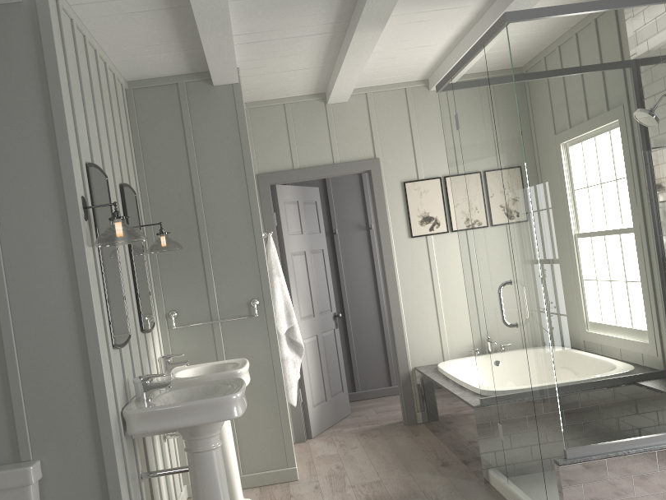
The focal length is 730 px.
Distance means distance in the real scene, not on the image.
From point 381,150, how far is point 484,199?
7.72ft

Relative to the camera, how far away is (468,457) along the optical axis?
4.58 metres

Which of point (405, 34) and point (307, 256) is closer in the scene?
point (405, 34)

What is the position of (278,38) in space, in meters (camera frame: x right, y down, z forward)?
(-0.33, -1.26, 4.36)

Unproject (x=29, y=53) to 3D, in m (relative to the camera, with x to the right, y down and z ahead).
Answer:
(-1.27, -0.82, 3.02)

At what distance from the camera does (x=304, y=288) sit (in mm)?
6143

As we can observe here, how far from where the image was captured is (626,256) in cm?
314

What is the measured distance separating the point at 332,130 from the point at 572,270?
10.4 ft

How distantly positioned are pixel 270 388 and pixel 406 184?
2.12 m

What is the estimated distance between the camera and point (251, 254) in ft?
15.9

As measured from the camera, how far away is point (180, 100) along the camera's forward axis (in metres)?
4.81

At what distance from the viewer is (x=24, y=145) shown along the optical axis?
3007mm

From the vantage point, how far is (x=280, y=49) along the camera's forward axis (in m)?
4.59

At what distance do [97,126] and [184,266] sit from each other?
53.8 inches

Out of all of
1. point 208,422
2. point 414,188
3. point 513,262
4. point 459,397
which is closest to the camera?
point 208,422

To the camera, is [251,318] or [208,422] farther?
[251,318]

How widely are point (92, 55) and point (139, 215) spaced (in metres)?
1.02

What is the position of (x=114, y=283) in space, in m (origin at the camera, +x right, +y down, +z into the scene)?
(-1.05, 0.16, 3.45)

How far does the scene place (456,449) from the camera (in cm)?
487

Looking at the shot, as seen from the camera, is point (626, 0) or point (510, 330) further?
point (510, 330)

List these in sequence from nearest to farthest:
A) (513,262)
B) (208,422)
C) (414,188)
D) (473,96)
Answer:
(208,422) → (513,262) → (473,96) → (414,188)

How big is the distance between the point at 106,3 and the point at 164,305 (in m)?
2.03

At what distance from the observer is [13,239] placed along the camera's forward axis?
2991 mm
